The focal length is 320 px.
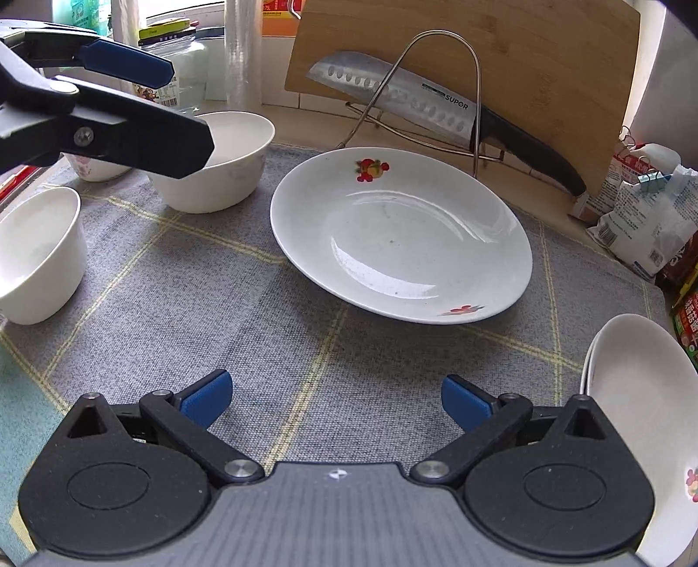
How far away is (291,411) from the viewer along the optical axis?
154 mm

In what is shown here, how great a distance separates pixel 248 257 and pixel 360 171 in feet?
0.406

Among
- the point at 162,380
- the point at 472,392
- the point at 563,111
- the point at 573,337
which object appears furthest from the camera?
the point at 563,111

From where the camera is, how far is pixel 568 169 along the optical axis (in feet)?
0.762

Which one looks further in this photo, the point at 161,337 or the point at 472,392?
the point at 161,337

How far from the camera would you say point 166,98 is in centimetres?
32.8

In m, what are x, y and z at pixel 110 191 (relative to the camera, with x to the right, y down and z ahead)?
(-0.223, -0.106, 0.248)

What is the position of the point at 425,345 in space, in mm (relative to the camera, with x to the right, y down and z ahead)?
(51, 27, 184)

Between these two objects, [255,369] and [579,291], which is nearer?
[255,369]

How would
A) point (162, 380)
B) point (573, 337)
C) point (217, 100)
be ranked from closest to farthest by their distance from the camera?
point (162, 380), point (573, 337), point (217, 100)

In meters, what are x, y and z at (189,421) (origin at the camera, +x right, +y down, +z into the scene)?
(-0.038, 0.032, 0.074)

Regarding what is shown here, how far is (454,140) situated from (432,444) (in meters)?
0.271

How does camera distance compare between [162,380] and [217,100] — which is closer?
[162,380]

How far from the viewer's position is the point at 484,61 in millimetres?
226

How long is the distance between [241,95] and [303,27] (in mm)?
128

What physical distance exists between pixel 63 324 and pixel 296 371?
169 millimetres

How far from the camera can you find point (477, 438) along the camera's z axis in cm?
6.5

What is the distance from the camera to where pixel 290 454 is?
140 mm

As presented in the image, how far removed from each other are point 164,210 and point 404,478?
27.0 centimetres

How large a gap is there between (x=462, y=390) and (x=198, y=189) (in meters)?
0.200

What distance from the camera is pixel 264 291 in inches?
7.69

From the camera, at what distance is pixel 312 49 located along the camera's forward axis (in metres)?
0.267

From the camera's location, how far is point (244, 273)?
0.205 m
